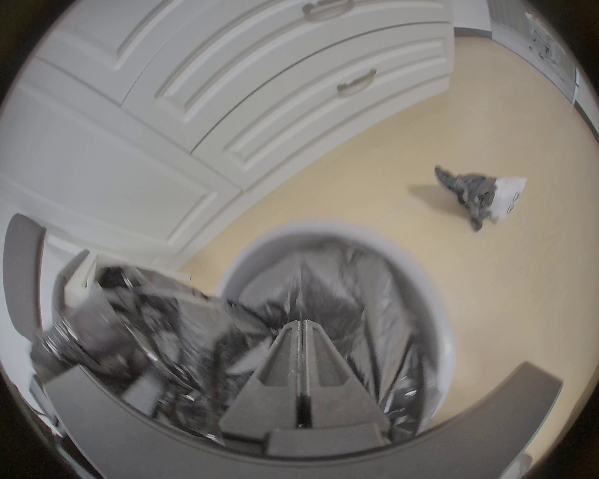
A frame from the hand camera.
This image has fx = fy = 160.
The spot at (358, 200) is how far from the camera in centimeters? Return JSON.
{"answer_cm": 37.2}
In terms of depth, which comes first from the camera: the spot at (373, 177) or the spot at (231, 203)? Return JSON.
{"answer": "spot at (373, 177)"}
How far away from the viewer does the spot at (165, 142) sit in centimeters? Return JSON.
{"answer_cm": 24.1}
Tell me the distance from the viewpoint to the spot at (236, 175). Give it in centimeters. Return JSON.
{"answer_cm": 39.1}
